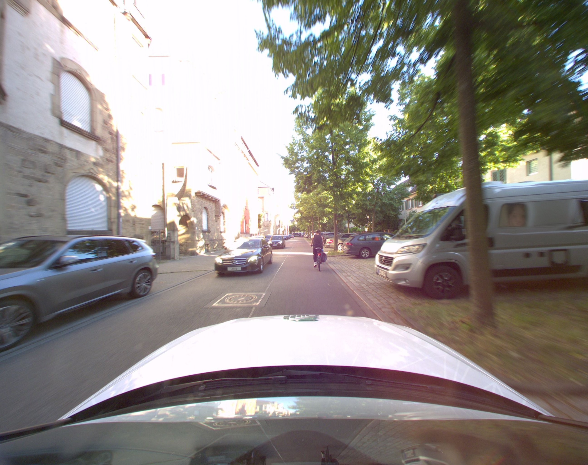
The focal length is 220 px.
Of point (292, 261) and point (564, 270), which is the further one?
point (292, 261)

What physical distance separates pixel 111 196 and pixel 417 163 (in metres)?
11.7

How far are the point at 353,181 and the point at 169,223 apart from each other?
41.1ft

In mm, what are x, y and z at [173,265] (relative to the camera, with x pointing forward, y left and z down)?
(11661, 6586, 1806)

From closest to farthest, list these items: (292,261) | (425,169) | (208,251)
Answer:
(425,169)
(292,261)
(208,251)

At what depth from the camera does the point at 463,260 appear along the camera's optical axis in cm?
467

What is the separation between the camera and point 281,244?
80.6 ft

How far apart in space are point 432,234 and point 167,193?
1809cm

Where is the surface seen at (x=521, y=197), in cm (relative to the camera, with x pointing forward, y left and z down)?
(476, -484, -73)

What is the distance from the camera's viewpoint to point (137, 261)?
5.65 m

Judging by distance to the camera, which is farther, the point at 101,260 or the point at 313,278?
the point at 313,278

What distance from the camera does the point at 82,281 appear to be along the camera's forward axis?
13.7 feet

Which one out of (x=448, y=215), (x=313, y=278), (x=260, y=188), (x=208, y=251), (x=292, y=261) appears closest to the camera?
(x=448, y=215)

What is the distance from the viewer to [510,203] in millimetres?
4830

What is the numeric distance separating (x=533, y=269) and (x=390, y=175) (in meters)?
3.54

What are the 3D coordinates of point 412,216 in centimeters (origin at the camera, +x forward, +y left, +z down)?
(645, -335, -43)

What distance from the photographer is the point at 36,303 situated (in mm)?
3553

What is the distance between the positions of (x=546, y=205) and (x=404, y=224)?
9.36 feet

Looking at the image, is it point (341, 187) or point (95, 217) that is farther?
point (341, 187)

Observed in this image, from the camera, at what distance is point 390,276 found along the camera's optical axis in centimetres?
511

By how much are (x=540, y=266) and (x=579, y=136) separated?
2904 millimetres

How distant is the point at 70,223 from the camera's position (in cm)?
800

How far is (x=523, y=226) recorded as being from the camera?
4.68 meters
